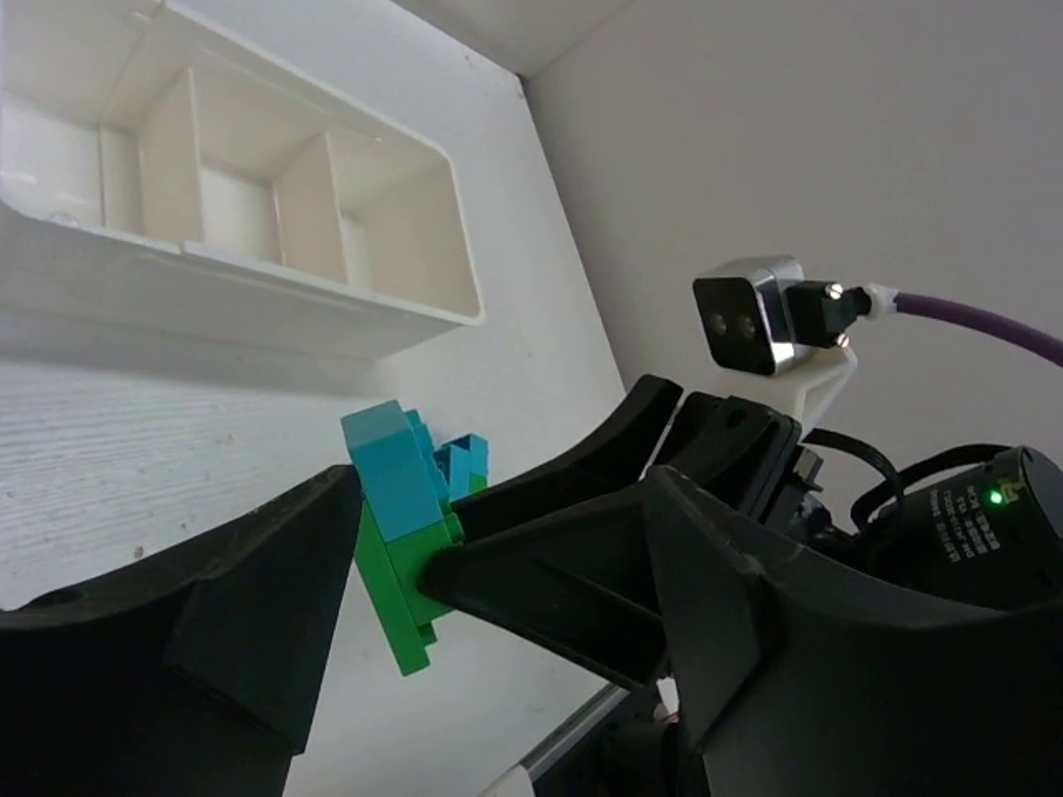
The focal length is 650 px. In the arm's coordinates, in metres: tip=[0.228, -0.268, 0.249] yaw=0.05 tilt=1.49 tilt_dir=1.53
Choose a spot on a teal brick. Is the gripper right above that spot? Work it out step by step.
Teal brick: pixel (396, 470)
Going straight down, the gripper lands at: (97, 640)
Offset right in the picture ≈ 0.006 m
Offset up in the picture ≈ 0.021 m
Picture right, in the arm's axes = (cos(yaw), sin(yaw)) = (cos(0.05), sin(0.05)) = (0.999, 0.050)
Picture up, in the arm's axes = (-sin(yaw), cos(yaw)) = (-0.050, 0.999)
Move = offset right * picture right + offset up * picture up = 0.006 * (0.999, 0.050) + 0.021 * (-0.050, 0.999) = (0.005, 0.021) m
New position = tip + move = (0.228, -0.268) + (0.005, 0.021) = (0.233, -0.247) m
Distance to move = sqrt(0.005^2 + 0.021^2) = 0.022 m
Lined up (within 0.02 m)? 0.022 >= 0.02, so no
